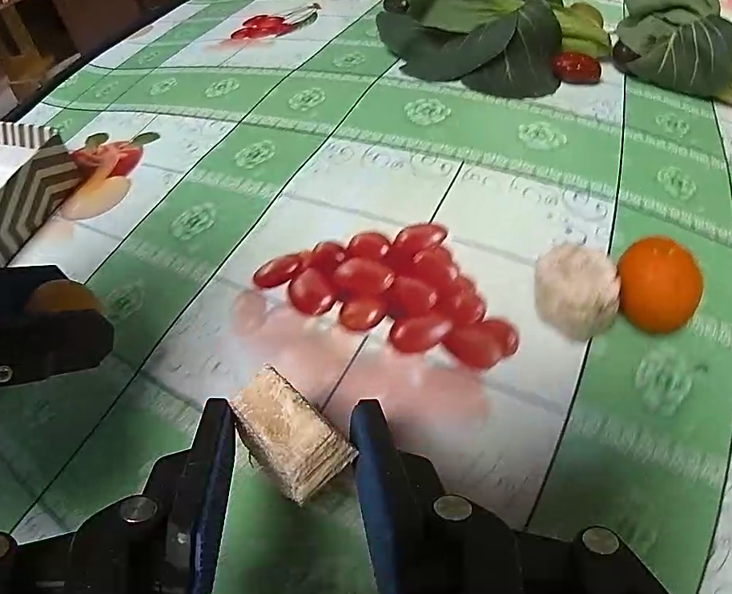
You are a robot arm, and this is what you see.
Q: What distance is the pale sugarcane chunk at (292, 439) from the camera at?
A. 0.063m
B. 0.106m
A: B
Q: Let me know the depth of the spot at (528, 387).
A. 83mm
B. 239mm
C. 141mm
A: C
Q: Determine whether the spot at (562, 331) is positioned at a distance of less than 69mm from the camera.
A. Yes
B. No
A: B
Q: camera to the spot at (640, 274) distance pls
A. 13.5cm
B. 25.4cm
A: A
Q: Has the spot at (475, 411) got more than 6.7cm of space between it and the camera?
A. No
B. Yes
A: B
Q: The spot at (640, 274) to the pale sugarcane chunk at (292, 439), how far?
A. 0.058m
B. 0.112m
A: B
